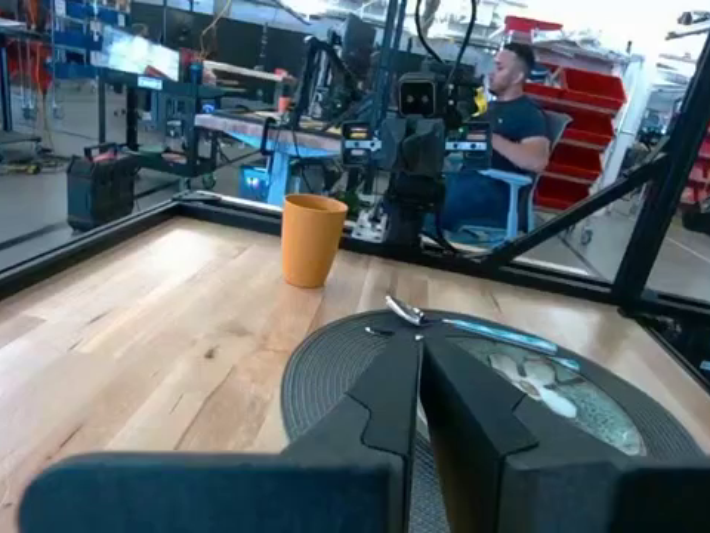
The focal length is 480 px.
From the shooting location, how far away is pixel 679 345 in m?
0.763

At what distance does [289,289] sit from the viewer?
0.597 m

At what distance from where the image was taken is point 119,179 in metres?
3.349

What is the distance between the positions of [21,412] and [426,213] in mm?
576

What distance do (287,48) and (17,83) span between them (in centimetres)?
269.6

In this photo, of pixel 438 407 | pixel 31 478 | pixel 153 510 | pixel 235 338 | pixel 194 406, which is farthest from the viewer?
pixel 235 338

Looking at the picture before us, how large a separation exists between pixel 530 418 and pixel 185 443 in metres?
0.315

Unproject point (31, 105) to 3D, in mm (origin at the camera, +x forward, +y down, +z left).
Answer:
(4439, -1447, 2909)

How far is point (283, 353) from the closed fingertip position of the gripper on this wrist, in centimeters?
36.2

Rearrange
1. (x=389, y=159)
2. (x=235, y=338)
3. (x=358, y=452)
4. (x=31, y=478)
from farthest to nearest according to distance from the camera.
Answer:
(x=389, y=159) > (x=235, y=338) > (x=31, y=478) > (x=358, y=452)

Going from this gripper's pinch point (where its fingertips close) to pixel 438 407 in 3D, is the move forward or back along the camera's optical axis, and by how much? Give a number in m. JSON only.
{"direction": "back", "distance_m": 0.021}

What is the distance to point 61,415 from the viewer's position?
337mm

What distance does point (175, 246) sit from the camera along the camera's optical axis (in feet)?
2.201

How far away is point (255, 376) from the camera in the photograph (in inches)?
16.25

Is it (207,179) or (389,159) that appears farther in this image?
(207,179)

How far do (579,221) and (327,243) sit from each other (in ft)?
1.386

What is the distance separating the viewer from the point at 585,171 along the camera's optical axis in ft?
14.004

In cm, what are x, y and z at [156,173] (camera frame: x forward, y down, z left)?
(394.9, -74.6, 160.3)

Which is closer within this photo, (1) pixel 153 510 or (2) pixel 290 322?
(1) pixel 153 510

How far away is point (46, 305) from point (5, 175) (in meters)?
4.462

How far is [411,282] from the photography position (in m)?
0.691

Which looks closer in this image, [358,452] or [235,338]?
[358,452]

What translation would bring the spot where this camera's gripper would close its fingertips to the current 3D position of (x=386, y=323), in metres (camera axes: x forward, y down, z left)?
(0.428, 0.044, -0.021)

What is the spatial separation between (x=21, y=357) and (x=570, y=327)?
61.5 centimetres

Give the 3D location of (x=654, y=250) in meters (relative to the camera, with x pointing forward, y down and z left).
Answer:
(0.721, -0.024, -0.468)

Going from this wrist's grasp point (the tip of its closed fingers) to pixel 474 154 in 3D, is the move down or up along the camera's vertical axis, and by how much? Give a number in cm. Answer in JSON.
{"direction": "up", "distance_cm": 15.9}

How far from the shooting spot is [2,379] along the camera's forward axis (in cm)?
36.2
